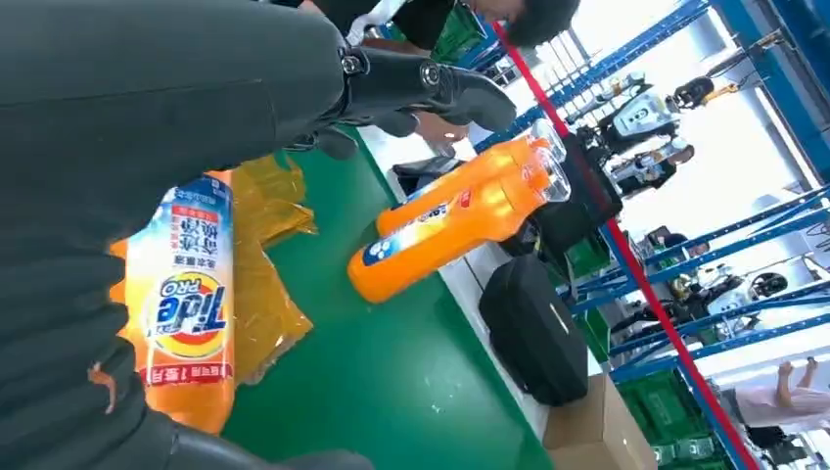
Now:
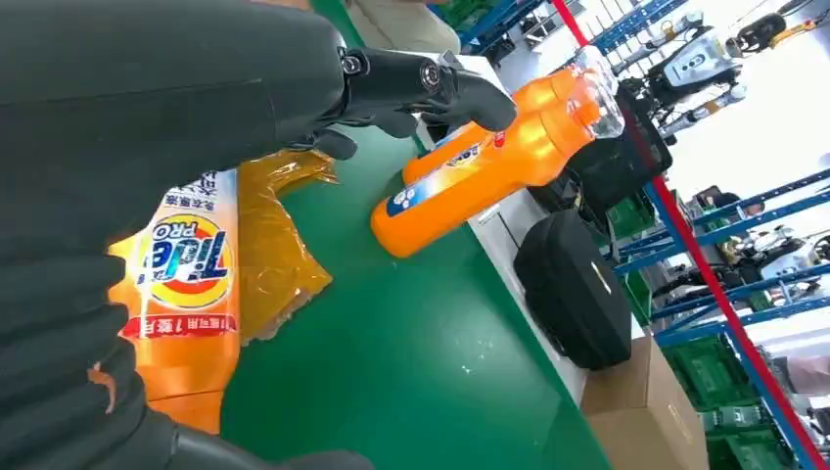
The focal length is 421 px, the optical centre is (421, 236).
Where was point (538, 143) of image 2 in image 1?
[498, 204]
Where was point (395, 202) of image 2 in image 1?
[371, 253]
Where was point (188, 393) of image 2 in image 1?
hidden
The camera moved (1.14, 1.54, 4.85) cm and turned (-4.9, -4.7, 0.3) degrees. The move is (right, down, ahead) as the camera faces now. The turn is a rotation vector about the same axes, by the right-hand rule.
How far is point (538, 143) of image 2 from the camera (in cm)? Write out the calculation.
Same point in image 1: (498, 204)
Lens distortion: small
Corrected for the turn = (498, 204) rotated by (4.9, 4.7, -0.3) degrees = (535, 166)
Shift in y = 166 - 143 = 23 px
Pixels from centre = 166 - 236 = -70 px
Depth = (focal length * move down - pixels from centre * move ahead) / shift = (421 * 1.54 - (-70) * 4.85) / 23 = (648.34 - (-339.5)) / 23 = 987.84 / 23 = 42.9 cm
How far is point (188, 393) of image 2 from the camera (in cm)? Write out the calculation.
Same point in image 1: hidden, so can't triangulate
Estimated depth ≈ 25.5 cm
